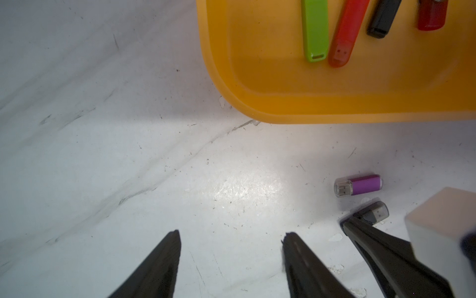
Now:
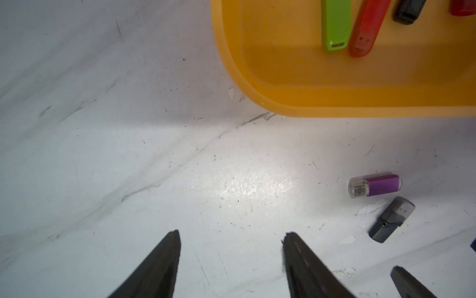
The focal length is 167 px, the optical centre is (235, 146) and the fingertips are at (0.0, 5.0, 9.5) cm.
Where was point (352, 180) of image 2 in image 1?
[338, 180]
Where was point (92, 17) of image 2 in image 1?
[91, 32]
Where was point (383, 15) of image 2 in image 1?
[357, 30]
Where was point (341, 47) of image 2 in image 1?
[321, 58]
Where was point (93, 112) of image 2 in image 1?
[91, 120]
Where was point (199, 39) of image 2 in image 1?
[192, 52]
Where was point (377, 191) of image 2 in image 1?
[360, 190]
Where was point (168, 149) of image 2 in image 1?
[163, 154]
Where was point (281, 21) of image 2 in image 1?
[266, 36]
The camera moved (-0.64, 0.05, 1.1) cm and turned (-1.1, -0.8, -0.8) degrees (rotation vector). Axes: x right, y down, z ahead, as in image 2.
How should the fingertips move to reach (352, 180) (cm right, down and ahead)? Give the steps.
Match in image 1: (338, 180)
Lens distortion: small
Corrected for the turn = (338, 180) rotated by (1.1, 0.8, 0.8) degrees = (340, 178)
Disparity in x = 340 - 352 = -12 px
Pixels from centre = 340 - 235 = 105 px
Depth = (focal length × move right - pixels from centre × move ahead) / disparity = (167 × (-0.64) - 105 × 1.1) / (-12) = (-106.88 - 115.5) / (-12) = -222.38 / (-12) = 18.5 cm
Right of the camera ≈ 13.1 cm
Down from the camera ≈ 3.5 cm
Offset = (right, down, depth) - fingertips = (13.1, 3.5, 18.5) - (0.0, 5.0, 9.5) = (13.1, -1.5, 9.0) cm
Between the fingers? no
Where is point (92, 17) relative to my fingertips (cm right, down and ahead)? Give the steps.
Match in image 1: (91, 32)
Lens distortion: small
Corrected for the turn = (91, 32) rotated by (1.1, 0.8, 0.8) degrees = (95, 27)
Disparity in y = 27 - 17 = 10 px
Pixels from centre = 27 - 146 = -119 px
Depth = (focal length × move down - pixels from centre × move ahead) / disparity = (167 × 0.05 - (-119) × 1.1) / 10 = (8.35 - (-130.9)) / 10 = 139.25 / 10 = 13.9 cm
Right of the camera ≈ -11.9 cm
Down from the camera ≈ -10.1 cm
Offset = (right, down, depth) - fingertips = (-11.9, -10.1, 13.9) - (0.0, 5.0, 9.5) = (-11.9, -15.1, 4.4) cm
Between the fingers? no
